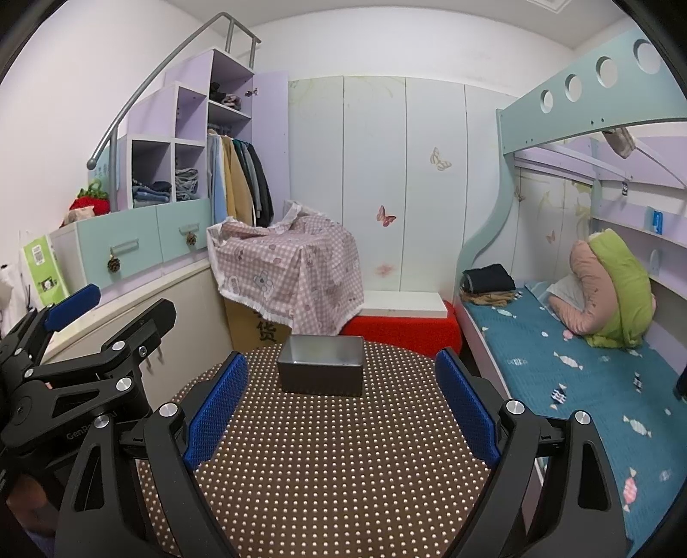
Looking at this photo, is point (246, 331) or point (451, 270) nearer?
point (246, 331)

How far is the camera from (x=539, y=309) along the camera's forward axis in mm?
1293

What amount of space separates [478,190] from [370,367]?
1499 millimetres

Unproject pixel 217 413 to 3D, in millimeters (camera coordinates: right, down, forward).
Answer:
(-47, 49, 86)

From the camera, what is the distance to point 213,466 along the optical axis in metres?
0.277

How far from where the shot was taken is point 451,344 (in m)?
1.464

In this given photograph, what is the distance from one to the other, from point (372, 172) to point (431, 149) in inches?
16.48

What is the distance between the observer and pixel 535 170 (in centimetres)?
131.1

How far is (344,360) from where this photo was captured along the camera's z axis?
0.514 metres

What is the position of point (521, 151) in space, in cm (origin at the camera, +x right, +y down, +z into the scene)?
(119.8, -88.2, 126.8)

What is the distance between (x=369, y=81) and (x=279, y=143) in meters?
0.744

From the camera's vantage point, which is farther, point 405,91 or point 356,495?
point 405,91

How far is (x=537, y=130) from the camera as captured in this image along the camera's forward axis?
0.844 m

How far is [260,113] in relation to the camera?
1455mm

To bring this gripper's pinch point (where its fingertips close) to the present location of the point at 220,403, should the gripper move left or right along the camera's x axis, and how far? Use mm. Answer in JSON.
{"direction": "left", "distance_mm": 48}

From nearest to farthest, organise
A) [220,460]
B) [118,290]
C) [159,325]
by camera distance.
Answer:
[159,325], [220,460], [118,290]

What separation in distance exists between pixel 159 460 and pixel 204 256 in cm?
130.6

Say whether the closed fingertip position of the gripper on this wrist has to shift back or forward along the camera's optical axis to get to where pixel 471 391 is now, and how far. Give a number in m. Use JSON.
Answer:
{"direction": "back", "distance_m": 0.041}

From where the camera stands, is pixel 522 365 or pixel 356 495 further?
pixel 522 365

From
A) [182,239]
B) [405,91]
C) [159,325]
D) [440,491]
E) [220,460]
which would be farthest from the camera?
[405,91]

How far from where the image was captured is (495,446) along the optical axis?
6.3 centimetres

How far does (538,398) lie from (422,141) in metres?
1.531

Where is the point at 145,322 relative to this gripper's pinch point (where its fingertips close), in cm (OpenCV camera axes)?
(-10.3, -1.7, -1.7)

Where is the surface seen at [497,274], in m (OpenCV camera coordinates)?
(0.973, -0.074, 1.417)

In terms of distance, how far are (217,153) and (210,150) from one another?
0.049m

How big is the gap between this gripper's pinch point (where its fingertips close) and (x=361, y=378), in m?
0.313

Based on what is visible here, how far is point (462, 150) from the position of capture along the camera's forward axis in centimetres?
140.8
